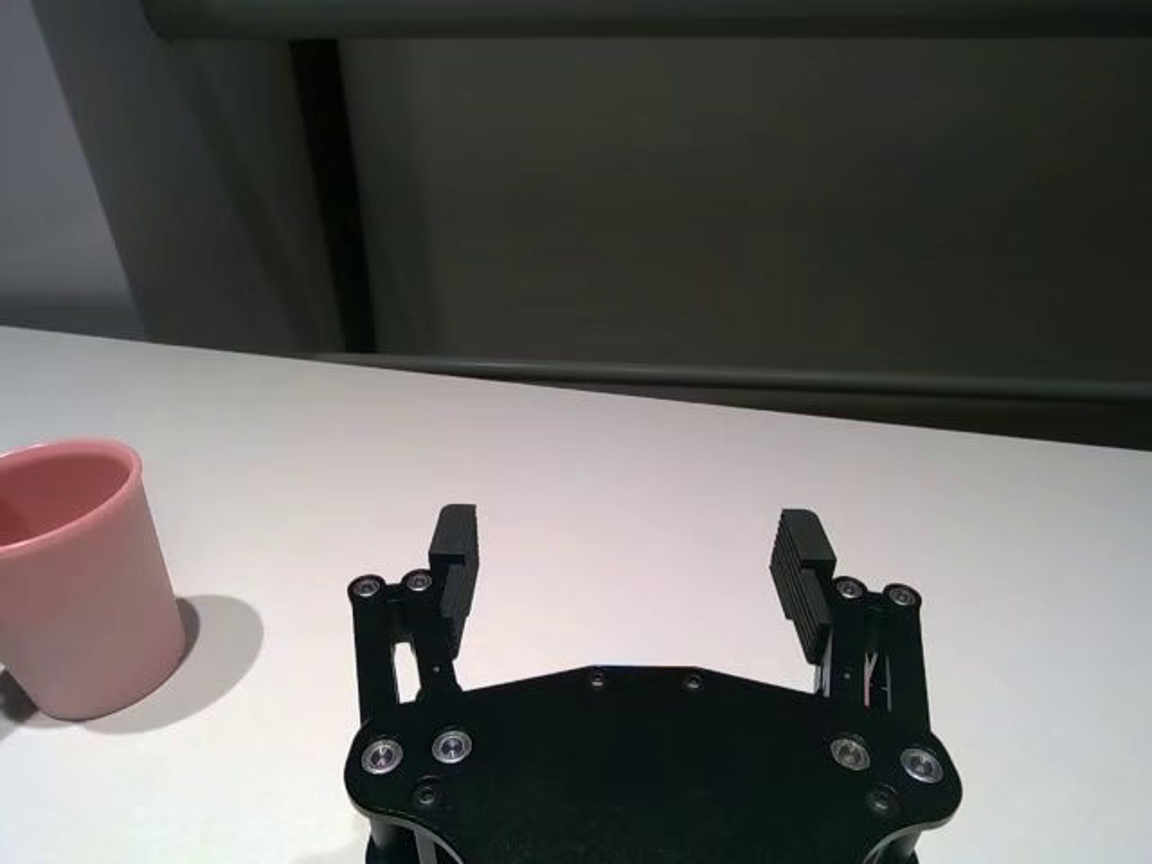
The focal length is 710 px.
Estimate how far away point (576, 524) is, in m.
0.358
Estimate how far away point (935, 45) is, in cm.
74.4
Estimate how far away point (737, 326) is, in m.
0.929
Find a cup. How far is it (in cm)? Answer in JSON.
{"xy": [72, 576], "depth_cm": 22.7}
